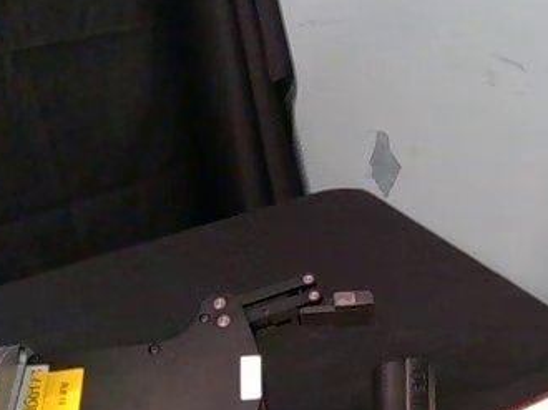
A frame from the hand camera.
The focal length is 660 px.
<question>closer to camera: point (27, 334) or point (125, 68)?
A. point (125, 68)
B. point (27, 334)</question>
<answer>B</answer>
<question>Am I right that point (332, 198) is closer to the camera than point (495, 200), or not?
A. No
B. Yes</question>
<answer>A</answer>
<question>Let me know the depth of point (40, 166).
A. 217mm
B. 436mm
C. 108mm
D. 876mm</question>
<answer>D</answer>
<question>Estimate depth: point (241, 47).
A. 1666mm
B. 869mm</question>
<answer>B</answer>
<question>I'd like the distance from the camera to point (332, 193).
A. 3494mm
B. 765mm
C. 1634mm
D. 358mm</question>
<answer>B</answer>
